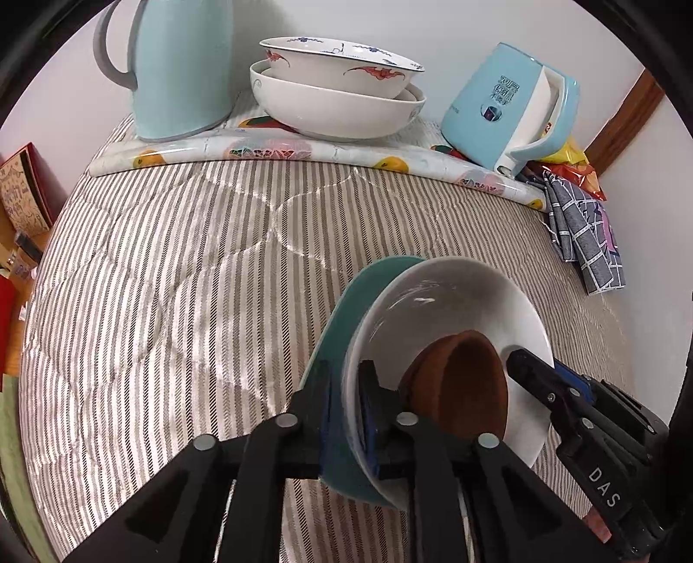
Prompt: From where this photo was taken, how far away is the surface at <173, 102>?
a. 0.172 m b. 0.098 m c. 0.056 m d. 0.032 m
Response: a. 0.172 m

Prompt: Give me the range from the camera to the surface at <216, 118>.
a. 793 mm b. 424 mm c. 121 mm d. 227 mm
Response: d. 227 mm

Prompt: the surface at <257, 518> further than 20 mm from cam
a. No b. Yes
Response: b. Yes

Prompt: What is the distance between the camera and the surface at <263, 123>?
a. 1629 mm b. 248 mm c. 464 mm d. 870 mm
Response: b. 248 mm

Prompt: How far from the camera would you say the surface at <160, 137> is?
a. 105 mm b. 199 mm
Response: b. 199 mm

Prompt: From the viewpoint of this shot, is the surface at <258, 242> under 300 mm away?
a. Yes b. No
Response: a. Yes

